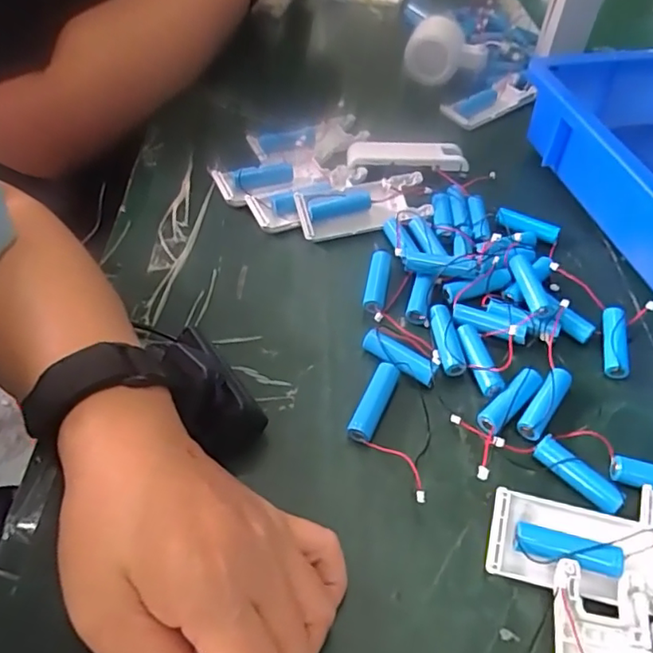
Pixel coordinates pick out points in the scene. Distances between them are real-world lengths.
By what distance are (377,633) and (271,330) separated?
18.1 centimetres

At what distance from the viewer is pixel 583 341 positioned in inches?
13.85

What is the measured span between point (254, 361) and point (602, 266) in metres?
0.265

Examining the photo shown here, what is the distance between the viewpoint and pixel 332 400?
0.331 metres

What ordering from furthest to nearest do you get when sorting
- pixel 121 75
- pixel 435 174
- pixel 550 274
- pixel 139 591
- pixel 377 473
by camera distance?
pixel 121 75, pixel 435 174, pixel 550 274, pixel 377 473, pixel 139 591

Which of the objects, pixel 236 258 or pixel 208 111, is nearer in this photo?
pixel 236 258

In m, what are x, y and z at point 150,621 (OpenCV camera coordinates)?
(-0.060, 0.100, 0.204)

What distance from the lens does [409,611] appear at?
0.870 feet

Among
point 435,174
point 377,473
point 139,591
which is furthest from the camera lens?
point 435,174

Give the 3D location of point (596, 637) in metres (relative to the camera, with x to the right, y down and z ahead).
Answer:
(0.121, 0.138, 0.246)

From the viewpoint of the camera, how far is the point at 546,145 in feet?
1.467

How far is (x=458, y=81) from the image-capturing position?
1.845ft

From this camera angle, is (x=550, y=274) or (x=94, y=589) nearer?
(x=94, y=589)

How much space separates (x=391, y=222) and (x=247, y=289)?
0.119 m

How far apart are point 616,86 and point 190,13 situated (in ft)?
1.337

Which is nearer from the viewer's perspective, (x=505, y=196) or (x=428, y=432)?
(x=428, y=432)

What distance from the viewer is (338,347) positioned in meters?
0.355

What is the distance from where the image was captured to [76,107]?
483 millimetres

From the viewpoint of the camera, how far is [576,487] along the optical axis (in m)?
0.292

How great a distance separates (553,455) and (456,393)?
0.213ft

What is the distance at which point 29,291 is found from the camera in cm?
30.0

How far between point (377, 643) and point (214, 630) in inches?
3.69

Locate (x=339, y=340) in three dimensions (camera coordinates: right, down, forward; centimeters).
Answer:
(0.9, 0.8, 35.9)
